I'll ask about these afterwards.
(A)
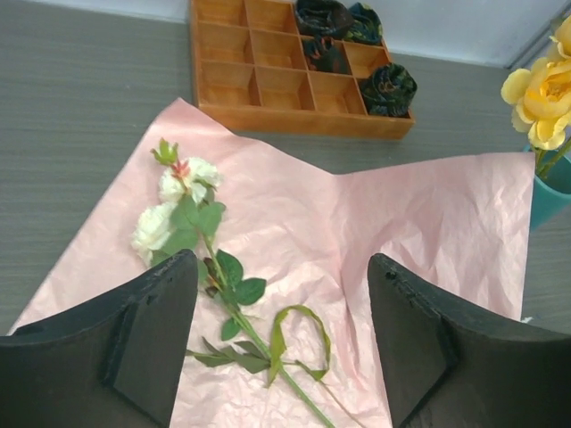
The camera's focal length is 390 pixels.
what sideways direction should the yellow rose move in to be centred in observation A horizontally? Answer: Left
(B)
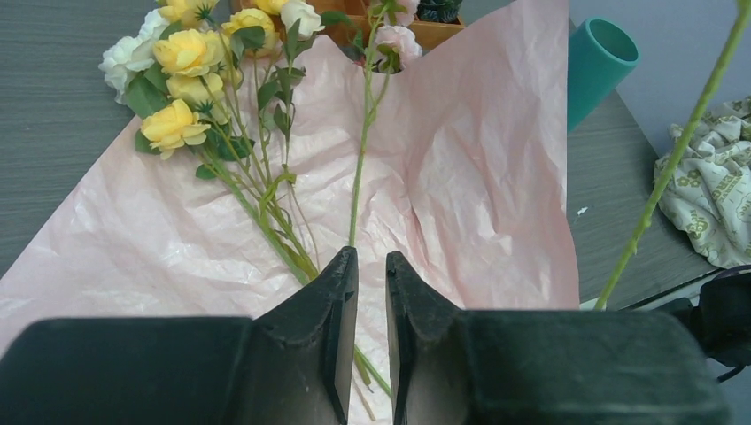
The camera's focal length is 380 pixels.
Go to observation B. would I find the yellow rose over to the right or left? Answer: Left
